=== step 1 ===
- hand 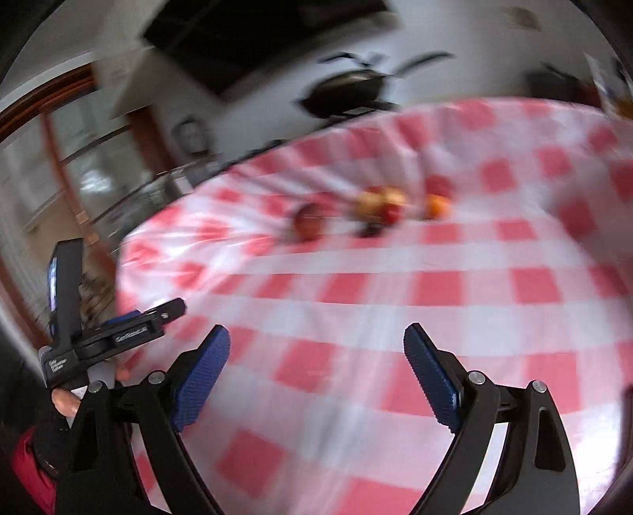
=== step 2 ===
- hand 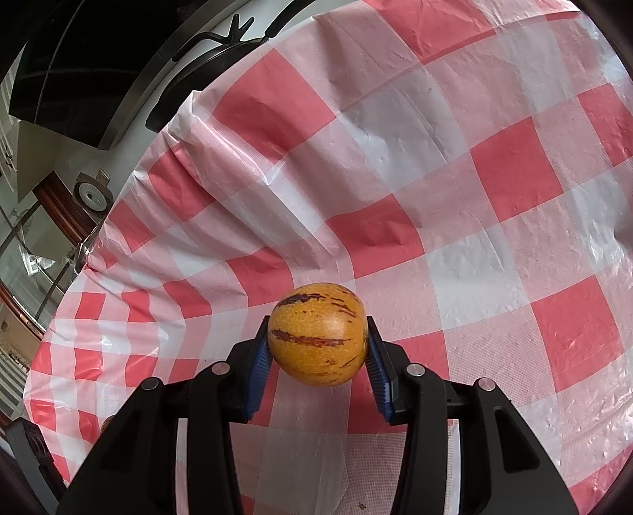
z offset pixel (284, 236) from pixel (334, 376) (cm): 9
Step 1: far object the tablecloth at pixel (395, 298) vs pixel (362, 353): tablecloth at pixel (395, 298)
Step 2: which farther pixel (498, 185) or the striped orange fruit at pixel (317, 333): pixel (498, 185)
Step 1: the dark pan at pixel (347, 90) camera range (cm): 52
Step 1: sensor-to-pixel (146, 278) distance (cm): 38
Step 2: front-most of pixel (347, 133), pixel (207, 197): pixel (347, 133)
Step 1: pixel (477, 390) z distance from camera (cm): 6
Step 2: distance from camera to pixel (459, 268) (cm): 14
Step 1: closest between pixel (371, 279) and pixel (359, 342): pixel (359, 342)
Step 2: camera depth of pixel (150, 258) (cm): 23
